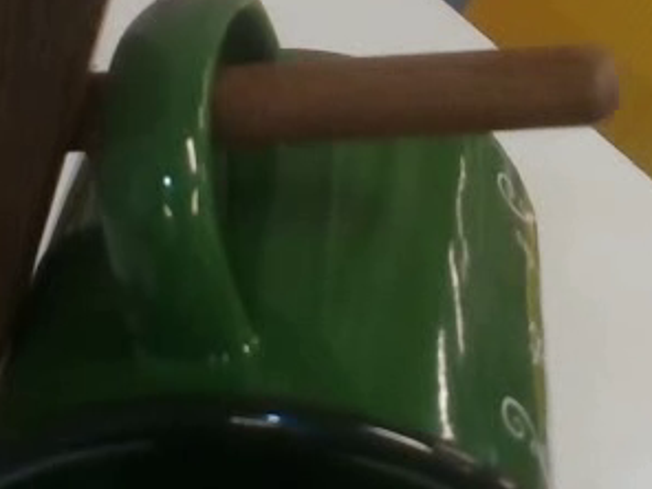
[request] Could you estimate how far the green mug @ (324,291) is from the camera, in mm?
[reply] roughly 175 mm
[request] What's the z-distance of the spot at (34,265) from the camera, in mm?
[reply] roughly 182 mm
